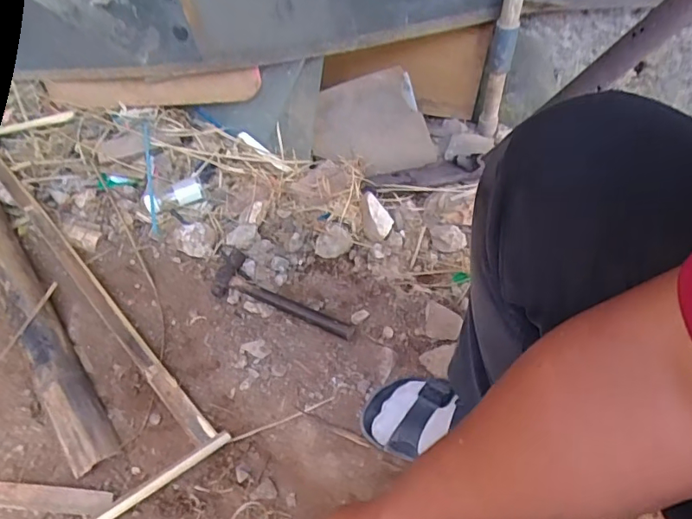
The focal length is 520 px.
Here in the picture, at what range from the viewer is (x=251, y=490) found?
635 mm

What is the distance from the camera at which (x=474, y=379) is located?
1.704 feet

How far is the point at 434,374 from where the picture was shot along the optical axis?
27.62 inches

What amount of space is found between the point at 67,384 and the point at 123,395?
0.234ft

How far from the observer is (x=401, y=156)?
0.931 meters

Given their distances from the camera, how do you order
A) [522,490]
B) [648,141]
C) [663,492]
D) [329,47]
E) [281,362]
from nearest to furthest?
[663,492]
[522,490]
[648,141]
[281,362]
[329,47]

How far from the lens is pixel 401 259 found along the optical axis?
0.821 m

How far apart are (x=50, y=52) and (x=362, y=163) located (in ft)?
2.012

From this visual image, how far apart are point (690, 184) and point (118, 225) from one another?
2.653 feet

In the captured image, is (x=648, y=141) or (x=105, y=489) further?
(x=105, y=489)

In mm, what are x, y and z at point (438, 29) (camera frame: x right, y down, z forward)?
(140, -346, 784)

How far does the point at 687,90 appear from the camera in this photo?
2.587 ft

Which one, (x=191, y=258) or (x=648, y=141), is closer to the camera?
(x=648, y=141)

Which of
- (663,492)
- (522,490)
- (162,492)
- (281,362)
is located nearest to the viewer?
(663,492)

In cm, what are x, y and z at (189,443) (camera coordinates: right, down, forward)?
(-20.0, 23.5, 66.4)

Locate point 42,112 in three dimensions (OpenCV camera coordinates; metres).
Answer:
(-0.577, -0.281, 0.990)

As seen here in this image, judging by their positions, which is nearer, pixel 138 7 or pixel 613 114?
pixel 613 114

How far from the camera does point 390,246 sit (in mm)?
828

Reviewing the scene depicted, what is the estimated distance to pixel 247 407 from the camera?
70.2cm

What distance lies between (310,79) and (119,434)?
0.606 meters

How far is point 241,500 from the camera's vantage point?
24.86 inches

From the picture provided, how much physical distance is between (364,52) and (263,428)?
58.1 centimetres

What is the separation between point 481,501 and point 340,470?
35.1 centimetres
